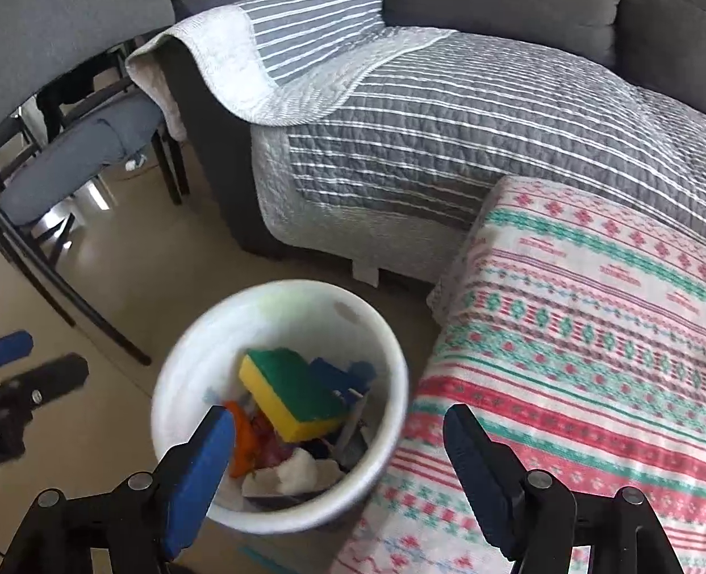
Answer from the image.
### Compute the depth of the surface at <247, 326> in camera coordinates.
The surface at <247, 326> sits about 29.0 cm away.

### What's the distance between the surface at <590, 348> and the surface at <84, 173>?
Roughly 63.8 cm.

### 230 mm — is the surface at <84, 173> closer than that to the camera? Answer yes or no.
No

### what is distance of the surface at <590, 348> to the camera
Roughly 18.6 cm.

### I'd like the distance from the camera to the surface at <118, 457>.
48.3 cm, roughly.

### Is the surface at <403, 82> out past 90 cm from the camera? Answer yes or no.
No

